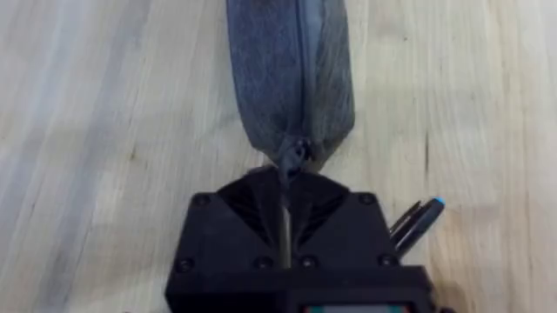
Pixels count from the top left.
(1) Compute the norm of the vector from the dark pen @ (418, 220) to the point at (30, 263). I need it in cm. Roughly is fine. Just the number.
Solution: 26
(2) what depth is the point at (171, 256) at
I need it in cm. Roughly is fine. Just the number.
Solution: 21
(3) depth of the dark pen @ (418, 220)
I need it in cm. Roughly is fine. Just the number.
Solution: 21
(4) At what distance from the camera does the point at (393, 168) appear (cm)? Roughly is fine. Just the number.
Solution: 22
